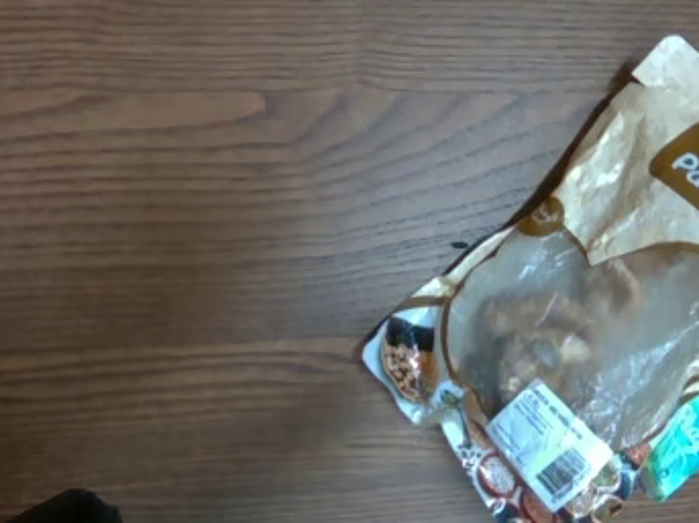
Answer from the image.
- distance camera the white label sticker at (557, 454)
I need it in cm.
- 29.1 cm
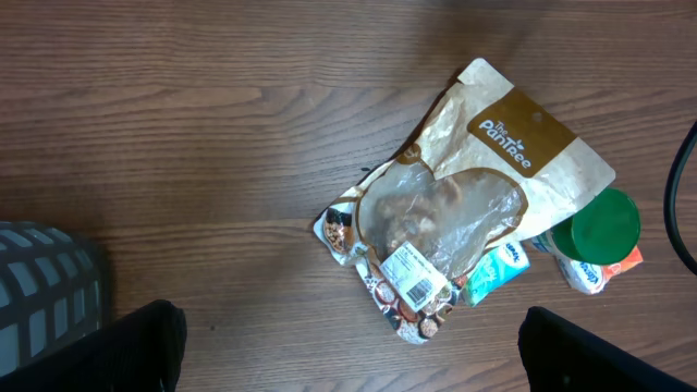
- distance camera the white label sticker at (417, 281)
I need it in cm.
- 29.1 cm
